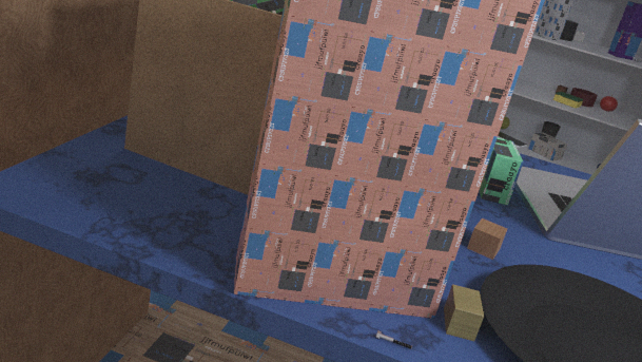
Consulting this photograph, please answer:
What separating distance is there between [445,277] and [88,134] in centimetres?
50.3

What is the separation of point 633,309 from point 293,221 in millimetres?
396

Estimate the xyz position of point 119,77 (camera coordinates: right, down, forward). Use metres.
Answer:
(-0.352, -0.181, 1.078)

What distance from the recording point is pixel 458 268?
0.71 m

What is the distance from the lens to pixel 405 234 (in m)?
0.56

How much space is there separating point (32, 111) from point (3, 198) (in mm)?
293

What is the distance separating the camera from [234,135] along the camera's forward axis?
0.74m

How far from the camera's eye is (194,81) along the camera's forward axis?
733mm

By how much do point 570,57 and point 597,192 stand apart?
210.4 cm

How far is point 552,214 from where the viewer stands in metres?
0.88

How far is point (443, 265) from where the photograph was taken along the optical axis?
0.58 m

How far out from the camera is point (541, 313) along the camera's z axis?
0.65m

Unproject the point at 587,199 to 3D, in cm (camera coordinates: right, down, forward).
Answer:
(32.1, 2.3, 75.9)

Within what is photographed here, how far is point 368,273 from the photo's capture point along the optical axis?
580 mm

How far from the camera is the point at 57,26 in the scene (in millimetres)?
878

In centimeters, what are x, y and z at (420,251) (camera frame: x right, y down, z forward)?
(9.0, 6.4, 57.4)
